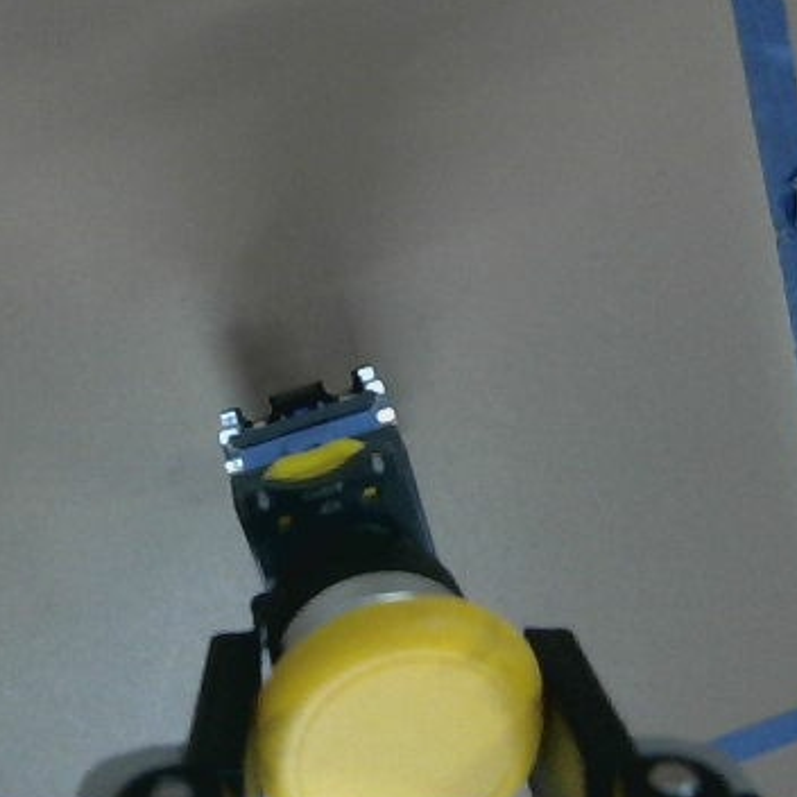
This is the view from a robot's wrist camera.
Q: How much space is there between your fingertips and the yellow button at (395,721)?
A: My estimate: 2.4 cm.
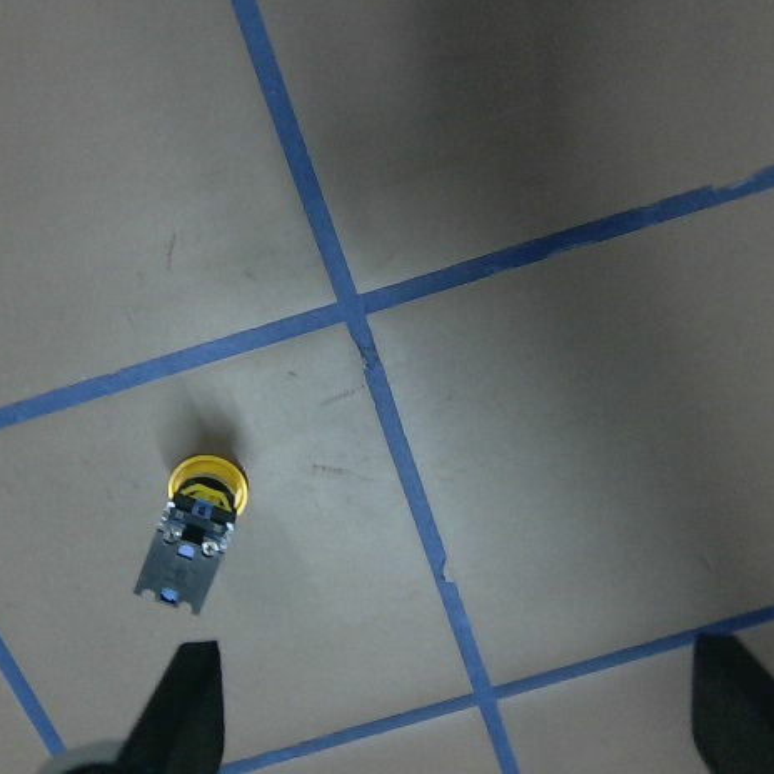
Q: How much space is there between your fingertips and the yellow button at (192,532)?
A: My estimate: 20.9 cm.
